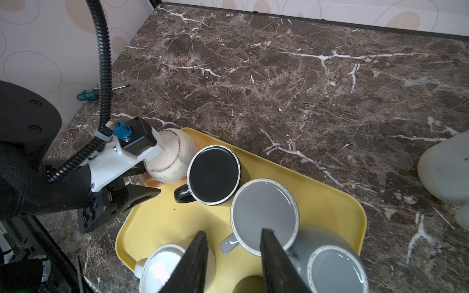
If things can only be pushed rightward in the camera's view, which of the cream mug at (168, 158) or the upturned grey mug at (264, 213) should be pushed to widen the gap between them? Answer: the upturned grey mug
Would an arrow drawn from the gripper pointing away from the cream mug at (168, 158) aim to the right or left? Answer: right
